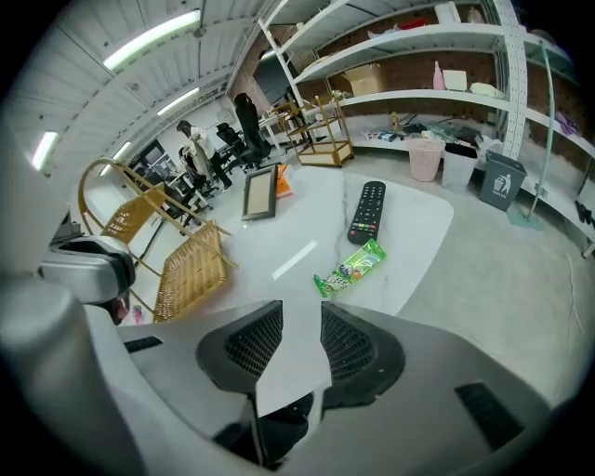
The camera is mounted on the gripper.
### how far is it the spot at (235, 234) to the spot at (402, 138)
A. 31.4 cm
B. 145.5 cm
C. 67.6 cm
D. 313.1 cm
B.

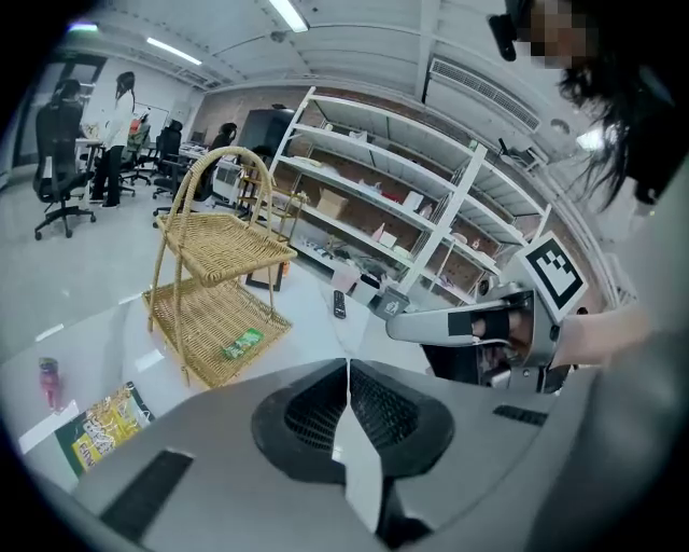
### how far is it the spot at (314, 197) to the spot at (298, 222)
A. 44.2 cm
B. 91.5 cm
A.

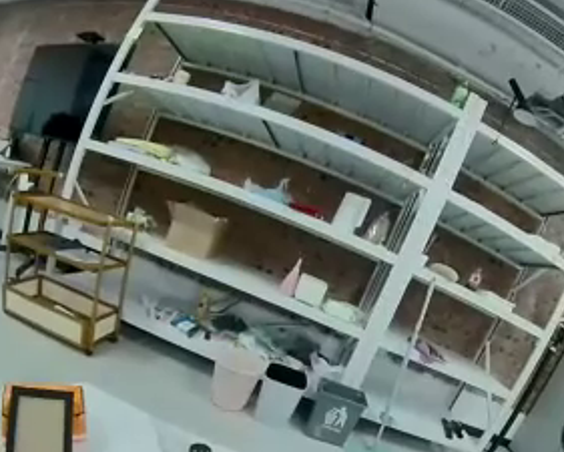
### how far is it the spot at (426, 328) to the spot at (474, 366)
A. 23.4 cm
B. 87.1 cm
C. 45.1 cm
C.

